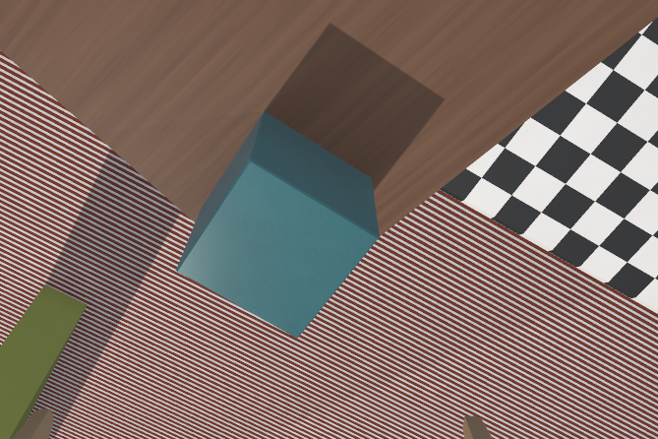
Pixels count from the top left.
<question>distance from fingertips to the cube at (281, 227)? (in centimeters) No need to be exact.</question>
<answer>9 cm</answer>
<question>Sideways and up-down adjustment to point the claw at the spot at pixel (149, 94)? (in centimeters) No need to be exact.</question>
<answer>left by 5 cm, then up by 2 cm</answer>
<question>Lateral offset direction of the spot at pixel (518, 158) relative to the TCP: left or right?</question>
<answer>right</answer>
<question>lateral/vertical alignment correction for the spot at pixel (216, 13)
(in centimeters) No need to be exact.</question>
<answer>left by 2 cm, then up by 6 cm</answer>
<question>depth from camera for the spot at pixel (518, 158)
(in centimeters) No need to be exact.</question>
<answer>26 cm</answer>
